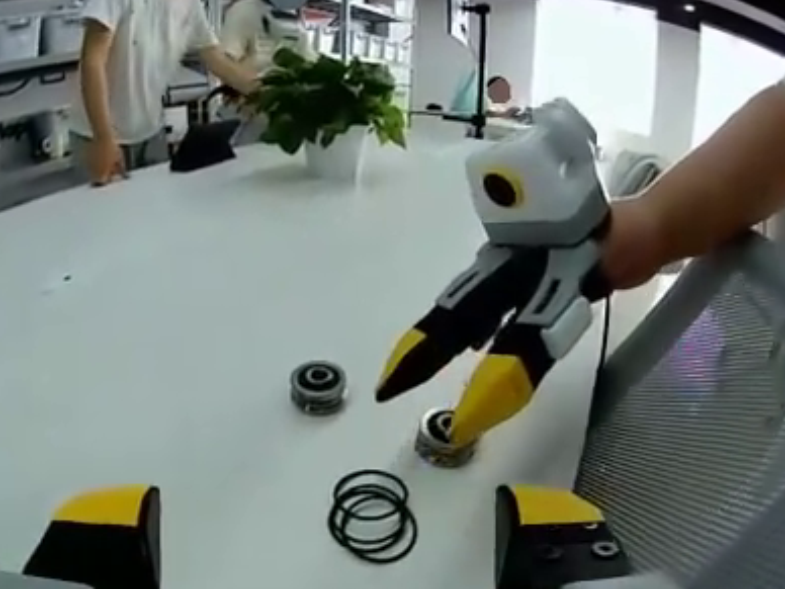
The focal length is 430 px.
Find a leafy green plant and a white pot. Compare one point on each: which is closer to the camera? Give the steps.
Leafy green plant: pixel (310, 102), depth ≈ 82.7 cm
White pot: pixel (338, 162), depth ≈ 92.1 cm
Comparison: 82.7 < 92.1
Closer: leafy green plant
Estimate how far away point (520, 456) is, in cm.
26.4
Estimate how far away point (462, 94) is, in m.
1.96
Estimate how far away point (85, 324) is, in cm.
38.9
